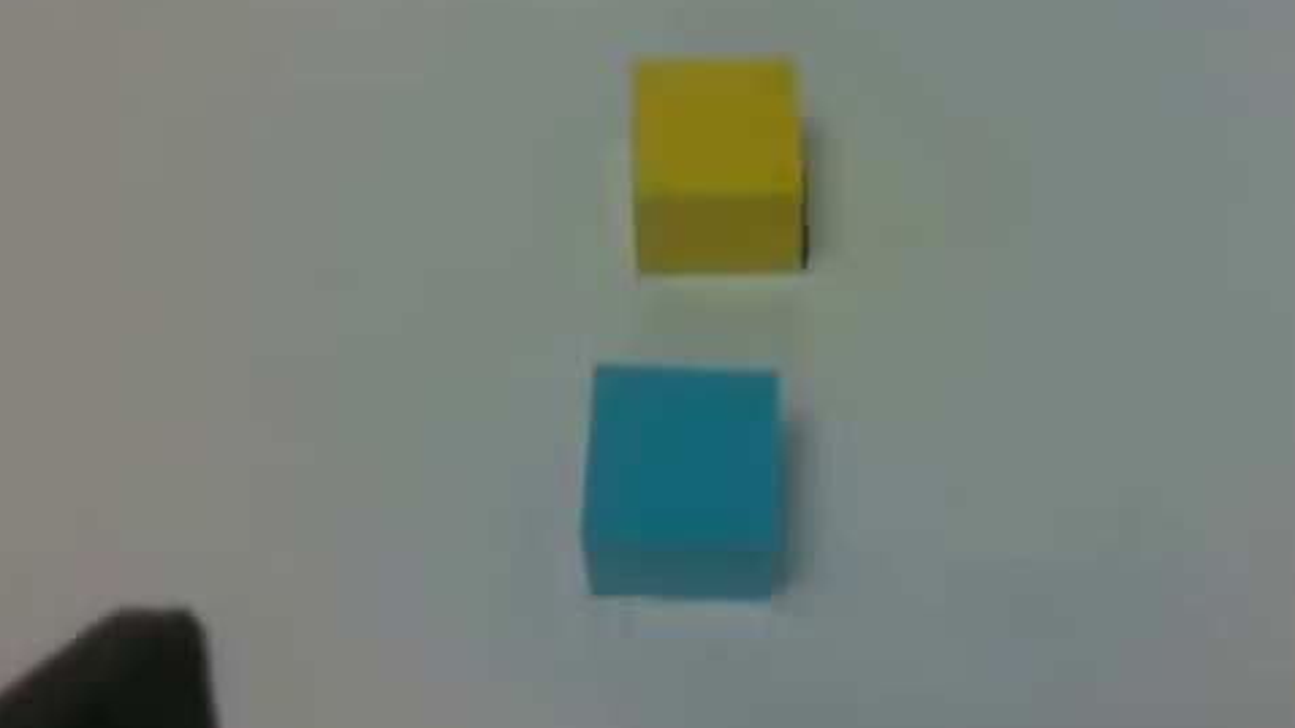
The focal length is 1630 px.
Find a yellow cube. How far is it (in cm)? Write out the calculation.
Pixel: (720, 191)
Edges: (718, 61), (718, 273)
Size in pixels = 273 − 61 = 212 px
Physical size ≈ 5.3 cm
Depth = focal length × physical size / size in pixels = 1630 × 5.3 / 212 = 40.8 cm
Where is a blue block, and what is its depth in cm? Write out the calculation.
Pixel: (682, 490)
Edges: (682, 370), (682, 596)
Size in pixels = 596 − 370 = 226 px
Physical size ≈ 5.1 cm
Depth = focal length × physical size / size in pixels = 1630 × 5.1 / 226 = 36.8 cm
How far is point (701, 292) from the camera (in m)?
0.413
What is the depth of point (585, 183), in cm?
42.9
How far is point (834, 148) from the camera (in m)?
0.439
